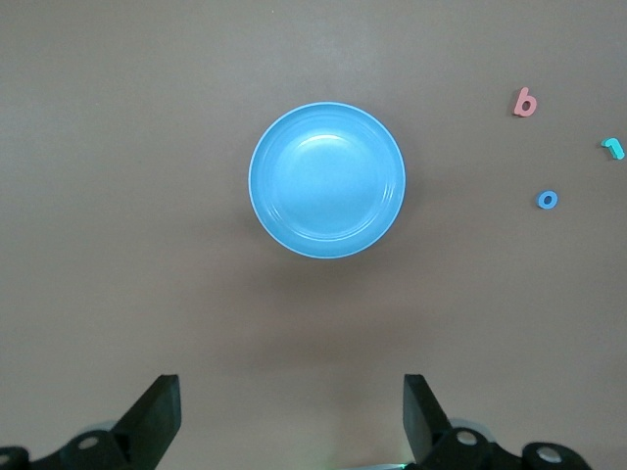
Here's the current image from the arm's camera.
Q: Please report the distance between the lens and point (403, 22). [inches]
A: ~17.6 in
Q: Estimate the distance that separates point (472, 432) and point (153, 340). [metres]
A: ~0.556 m
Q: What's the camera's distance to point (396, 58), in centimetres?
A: ~45.8 cm
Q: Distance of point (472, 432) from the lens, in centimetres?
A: ~10.5 cm
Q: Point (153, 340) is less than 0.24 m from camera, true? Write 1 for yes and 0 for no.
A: 0
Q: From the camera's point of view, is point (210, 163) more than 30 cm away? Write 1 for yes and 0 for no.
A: 1
